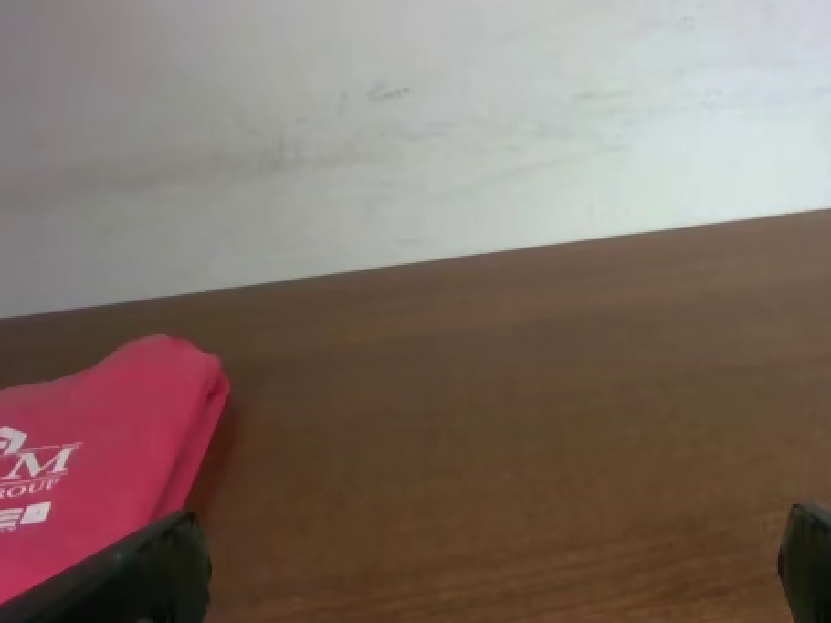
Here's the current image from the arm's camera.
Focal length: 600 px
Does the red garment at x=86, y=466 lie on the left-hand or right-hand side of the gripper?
left

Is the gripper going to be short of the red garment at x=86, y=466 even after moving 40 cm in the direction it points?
no

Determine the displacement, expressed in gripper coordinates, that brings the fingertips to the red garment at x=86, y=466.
left: 23.2 cm, down: 14.2 cm, forward: 19.2 cm

